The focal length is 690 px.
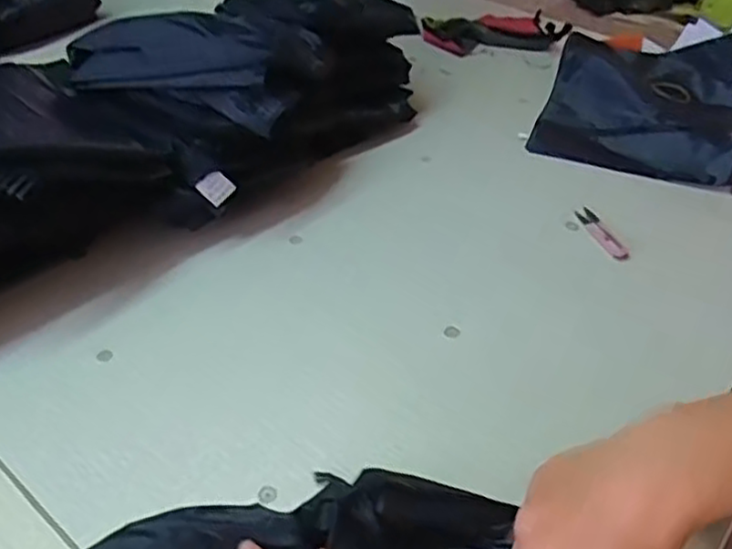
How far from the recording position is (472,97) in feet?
3.491

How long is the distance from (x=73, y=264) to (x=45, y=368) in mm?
145

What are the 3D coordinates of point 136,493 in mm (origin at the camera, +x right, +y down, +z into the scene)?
(-176, 168, 543)

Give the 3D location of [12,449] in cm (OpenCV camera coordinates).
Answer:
(-28.3, 14.0, 57.0)

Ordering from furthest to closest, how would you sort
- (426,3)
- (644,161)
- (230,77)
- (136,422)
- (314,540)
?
1. (426,3)
2. (644,161)
3. (230,77)
4. (136,422)
5. (314,540)

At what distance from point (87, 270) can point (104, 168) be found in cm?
14.3

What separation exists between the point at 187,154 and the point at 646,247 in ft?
1.682

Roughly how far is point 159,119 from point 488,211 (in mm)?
393

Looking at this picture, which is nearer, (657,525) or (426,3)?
(657,525)

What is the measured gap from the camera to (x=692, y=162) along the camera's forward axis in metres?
0.898

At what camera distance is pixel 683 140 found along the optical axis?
91.4 centimetres

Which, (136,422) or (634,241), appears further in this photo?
(634,241)

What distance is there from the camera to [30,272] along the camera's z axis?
28.52 inches

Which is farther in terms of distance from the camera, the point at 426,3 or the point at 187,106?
the point at 426,3

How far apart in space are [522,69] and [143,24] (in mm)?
624

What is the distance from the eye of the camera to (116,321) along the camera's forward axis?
0.685 m

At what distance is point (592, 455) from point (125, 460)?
38.8cm

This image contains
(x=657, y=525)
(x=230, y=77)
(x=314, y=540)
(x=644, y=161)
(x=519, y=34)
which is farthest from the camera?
(x=519, y=34)

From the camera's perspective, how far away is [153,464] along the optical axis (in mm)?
567

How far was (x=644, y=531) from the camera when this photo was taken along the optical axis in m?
0.309

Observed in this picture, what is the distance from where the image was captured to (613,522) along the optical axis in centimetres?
31.6

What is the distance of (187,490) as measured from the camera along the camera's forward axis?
0.548 m

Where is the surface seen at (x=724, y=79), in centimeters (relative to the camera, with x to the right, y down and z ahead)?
(54.0, -29.4, 102.2)
